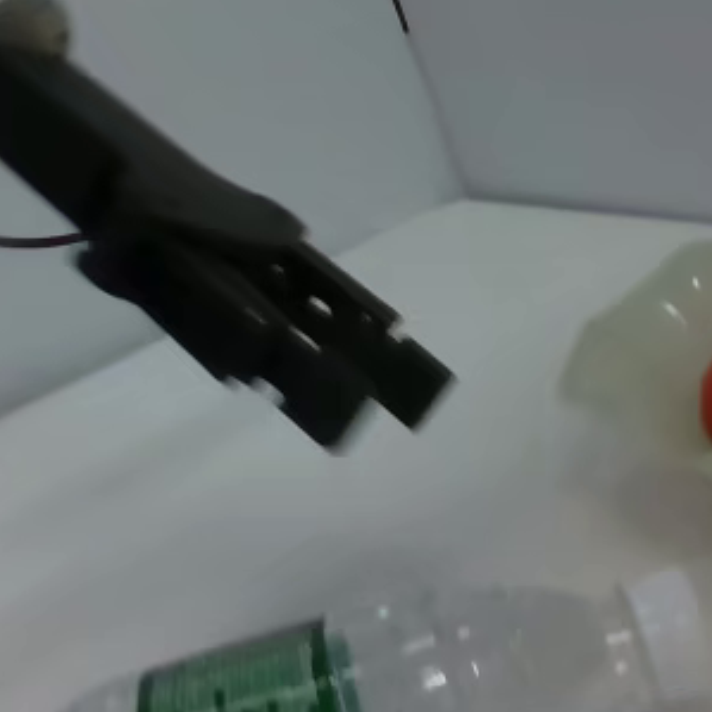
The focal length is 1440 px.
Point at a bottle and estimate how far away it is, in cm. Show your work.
Position in the image: (410, 679)
Opposite edges: (76, 698), (708, 661)
Size in the image = √((708 - 76)² + (698 - 661)²) = 633 px
Physical size ≈ 17.1 cm
Depth = focal length × physical size / size in the image = 1440 × 17.1 / 633 = 38.9 cm
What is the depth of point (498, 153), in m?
0.94
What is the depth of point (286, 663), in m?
0.39
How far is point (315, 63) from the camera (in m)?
0.96
